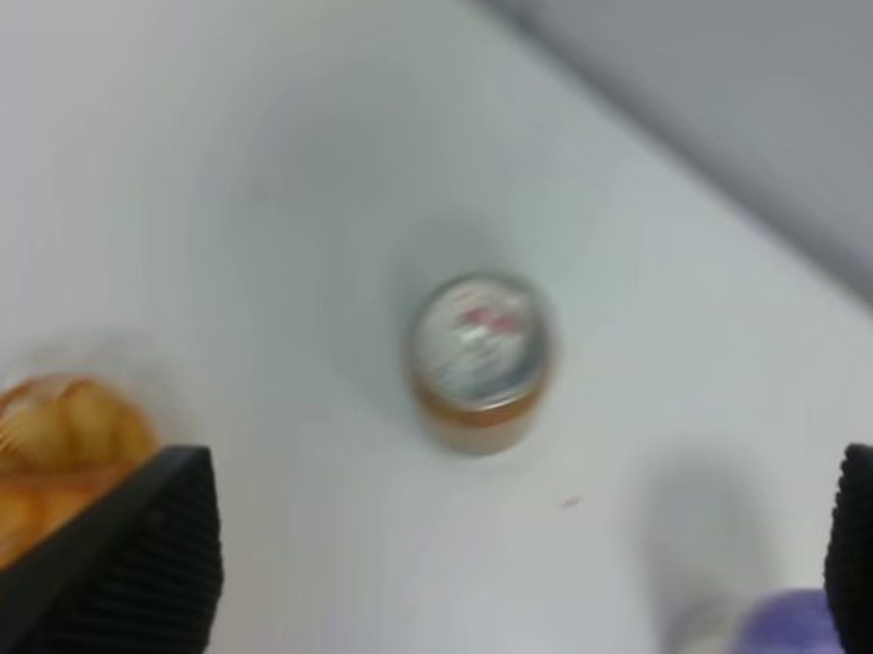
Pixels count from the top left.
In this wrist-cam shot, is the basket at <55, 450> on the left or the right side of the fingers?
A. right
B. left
B
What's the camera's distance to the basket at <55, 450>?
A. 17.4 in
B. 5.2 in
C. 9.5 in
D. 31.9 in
A
